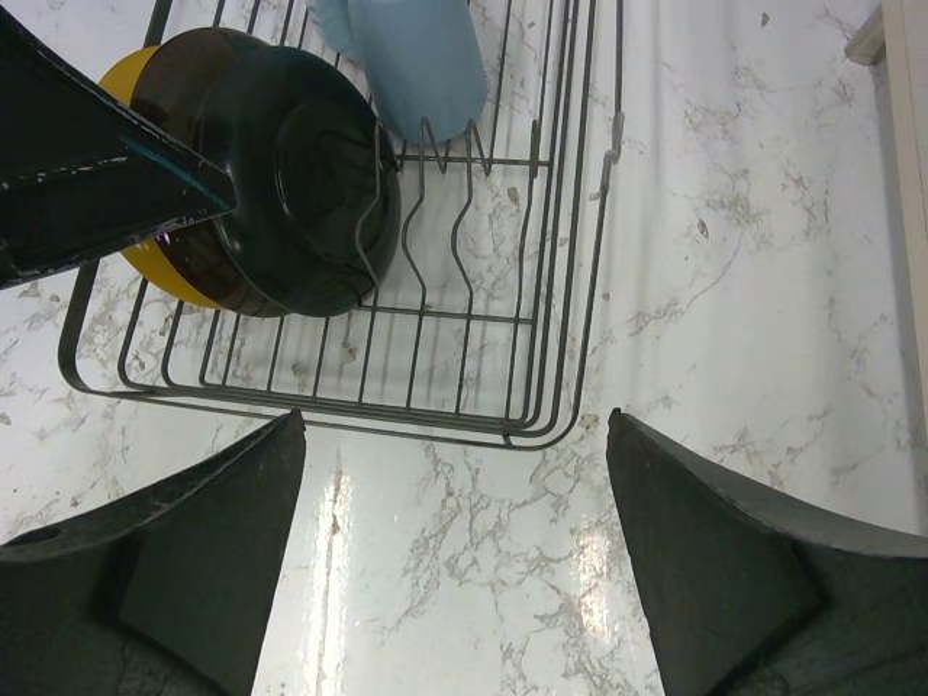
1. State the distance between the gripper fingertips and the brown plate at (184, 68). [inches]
9.4 in
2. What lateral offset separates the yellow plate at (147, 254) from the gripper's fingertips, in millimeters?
left: 157 mm
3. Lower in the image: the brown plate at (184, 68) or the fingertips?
the fingertips
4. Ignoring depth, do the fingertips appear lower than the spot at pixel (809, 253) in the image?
yes
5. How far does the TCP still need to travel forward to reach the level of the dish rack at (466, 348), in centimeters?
15.6 cm
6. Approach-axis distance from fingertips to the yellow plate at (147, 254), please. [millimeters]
143 mm
